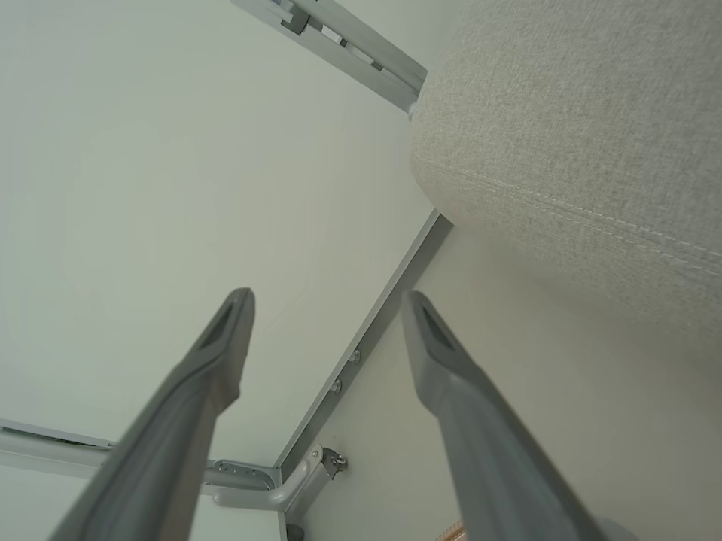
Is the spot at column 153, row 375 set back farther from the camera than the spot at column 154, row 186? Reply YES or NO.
YES

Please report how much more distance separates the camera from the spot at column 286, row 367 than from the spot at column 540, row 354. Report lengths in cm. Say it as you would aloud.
twenty-nine centimetres

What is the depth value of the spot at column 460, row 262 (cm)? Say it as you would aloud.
seventy-nine centimetres

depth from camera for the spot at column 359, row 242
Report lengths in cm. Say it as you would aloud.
seventy-eight centimetres

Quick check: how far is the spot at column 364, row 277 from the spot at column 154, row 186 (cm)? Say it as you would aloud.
forty-six centimetres

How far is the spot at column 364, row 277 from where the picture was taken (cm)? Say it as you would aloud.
eighty-two centimetres

